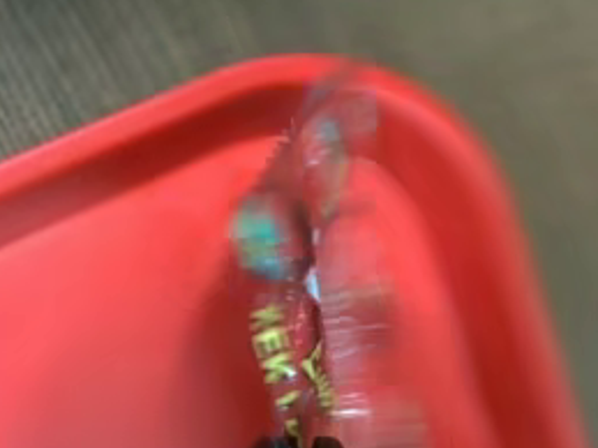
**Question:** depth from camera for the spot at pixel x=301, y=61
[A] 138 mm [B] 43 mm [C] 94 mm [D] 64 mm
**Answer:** A

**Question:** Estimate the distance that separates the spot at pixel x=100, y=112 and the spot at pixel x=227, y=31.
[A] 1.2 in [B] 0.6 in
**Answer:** A

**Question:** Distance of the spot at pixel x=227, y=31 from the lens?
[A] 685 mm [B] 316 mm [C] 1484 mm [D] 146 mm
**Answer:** D

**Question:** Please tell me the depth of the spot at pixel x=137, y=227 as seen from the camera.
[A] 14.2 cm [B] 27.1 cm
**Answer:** A

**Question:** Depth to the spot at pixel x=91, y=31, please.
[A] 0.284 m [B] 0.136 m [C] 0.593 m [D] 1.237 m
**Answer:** B

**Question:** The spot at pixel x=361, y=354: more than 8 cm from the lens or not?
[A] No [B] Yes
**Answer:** B

